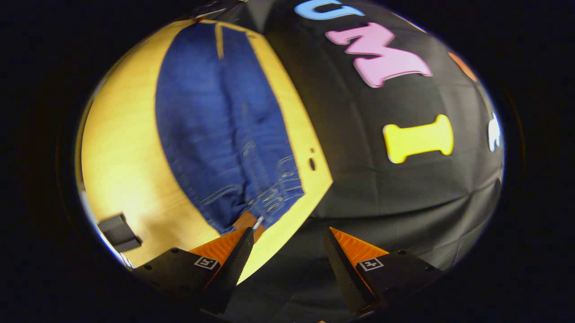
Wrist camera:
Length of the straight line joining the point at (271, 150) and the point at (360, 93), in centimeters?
41.4 centimeters
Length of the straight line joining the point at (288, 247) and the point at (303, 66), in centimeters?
104.0 centimeters
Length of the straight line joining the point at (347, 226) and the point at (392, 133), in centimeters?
56.1 centimeters
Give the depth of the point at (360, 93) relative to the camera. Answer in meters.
0.424 meters
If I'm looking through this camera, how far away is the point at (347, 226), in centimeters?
65.2 centimeters
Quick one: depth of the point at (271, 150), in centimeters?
34.6 centimeters
